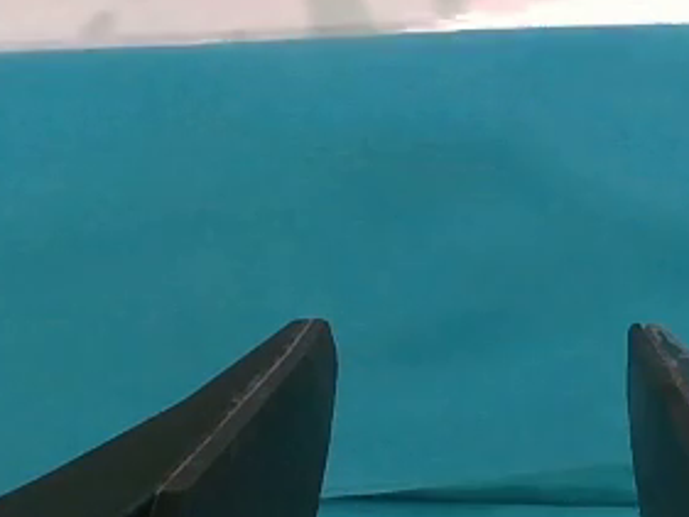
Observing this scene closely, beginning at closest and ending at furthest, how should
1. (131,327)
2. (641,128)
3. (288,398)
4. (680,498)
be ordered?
(680,498) → (288,398) → (641,128) → (131,327)

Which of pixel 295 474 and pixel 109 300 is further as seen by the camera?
pixel 109 300

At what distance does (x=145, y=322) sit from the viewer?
0.239 m

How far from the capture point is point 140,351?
0.789ft

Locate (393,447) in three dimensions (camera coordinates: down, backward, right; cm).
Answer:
(4.5, -23.7, 1.3)

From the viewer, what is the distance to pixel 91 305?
24.0cm

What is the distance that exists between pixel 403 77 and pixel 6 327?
11.0cm

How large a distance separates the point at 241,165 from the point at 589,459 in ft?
0.360

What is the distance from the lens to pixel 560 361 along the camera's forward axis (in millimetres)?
230

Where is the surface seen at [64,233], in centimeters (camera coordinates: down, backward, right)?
(-0.6, -23.8, -6.3)

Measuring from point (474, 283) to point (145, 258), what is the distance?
0.253 feet

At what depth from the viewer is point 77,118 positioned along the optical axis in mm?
233

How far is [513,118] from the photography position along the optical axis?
0.729ft

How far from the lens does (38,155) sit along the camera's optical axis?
0.235 m

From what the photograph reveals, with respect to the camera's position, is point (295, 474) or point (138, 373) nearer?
point (295, 474)

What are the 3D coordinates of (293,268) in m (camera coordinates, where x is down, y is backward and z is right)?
(0.002, -0.233, -0.011)

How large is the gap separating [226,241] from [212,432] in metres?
0.133

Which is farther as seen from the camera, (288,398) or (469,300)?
(469,300)

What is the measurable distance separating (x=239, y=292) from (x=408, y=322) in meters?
0.040

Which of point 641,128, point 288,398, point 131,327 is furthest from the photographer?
point 131,327

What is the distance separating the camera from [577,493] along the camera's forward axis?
0.768ft

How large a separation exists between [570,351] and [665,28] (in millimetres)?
82

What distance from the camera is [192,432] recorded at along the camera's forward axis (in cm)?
10.4
